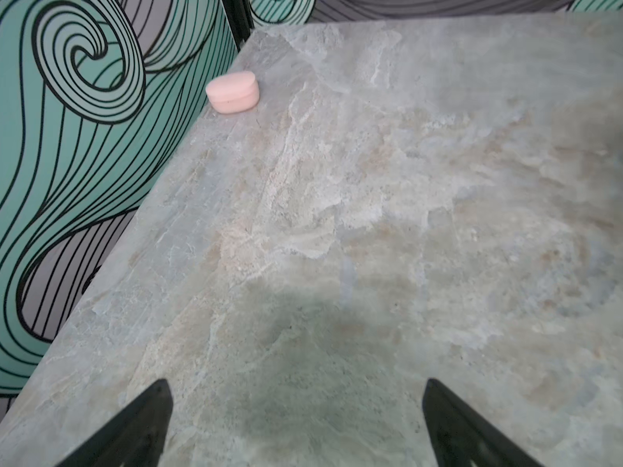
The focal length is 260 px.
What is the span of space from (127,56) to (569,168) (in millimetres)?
428

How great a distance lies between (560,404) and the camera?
0.147m

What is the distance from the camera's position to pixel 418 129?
0.261 metres

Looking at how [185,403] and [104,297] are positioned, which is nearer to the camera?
[185,403]

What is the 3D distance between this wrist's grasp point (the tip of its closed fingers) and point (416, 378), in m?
0.099

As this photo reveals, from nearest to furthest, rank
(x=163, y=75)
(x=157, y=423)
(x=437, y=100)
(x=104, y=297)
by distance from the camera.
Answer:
(x=157, y=423) → (x=104, y=297) → (x=437, y=100) → (x=163, y=75)

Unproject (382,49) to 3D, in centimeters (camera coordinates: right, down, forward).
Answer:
(8.8, -21.4, 33.5)

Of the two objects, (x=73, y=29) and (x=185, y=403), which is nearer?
(x=185, y=403)

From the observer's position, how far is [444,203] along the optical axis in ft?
0.712

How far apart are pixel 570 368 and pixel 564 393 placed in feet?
0.047

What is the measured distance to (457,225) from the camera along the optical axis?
8.10 inches

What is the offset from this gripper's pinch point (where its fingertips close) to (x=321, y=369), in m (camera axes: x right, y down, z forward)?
(0.011, 0.030, 0.073)

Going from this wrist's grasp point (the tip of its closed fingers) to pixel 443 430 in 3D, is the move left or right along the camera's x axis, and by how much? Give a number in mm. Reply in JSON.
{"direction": "right", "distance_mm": 46}

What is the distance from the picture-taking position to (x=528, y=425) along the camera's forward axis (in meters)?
0.144

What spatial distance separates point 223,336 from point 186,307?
40 millimetres

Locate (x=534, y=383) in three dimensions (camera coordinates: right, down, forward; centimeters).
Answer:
(12.4, 7.9, 15.2)

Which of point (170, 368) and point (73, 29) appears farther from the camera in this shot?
point (73, 29)

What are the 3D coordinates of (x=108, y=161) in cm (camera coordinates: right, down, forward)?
(-21.9, -7.2, 27.1)

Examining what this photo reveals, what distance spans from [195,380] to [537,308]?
22.7cm

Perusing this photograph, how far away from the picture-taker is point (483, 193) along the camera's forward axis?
0.714 feet

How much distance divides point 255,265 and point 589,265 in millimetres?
228

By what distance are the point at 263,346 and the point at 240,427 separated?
0.046 m

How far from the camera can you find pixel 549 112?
25.2cm

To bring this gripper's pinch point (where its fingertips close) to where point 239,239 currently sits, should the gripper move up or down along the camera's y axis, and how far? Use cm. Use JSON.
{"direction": "up", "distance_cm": 4.7}

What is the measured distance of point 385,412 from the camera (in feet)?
0.502

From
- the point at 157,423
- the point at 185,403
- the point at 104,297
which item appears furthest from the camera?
the point at 104,297

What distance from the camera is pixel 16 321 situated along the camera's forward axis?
21.2 centimetres
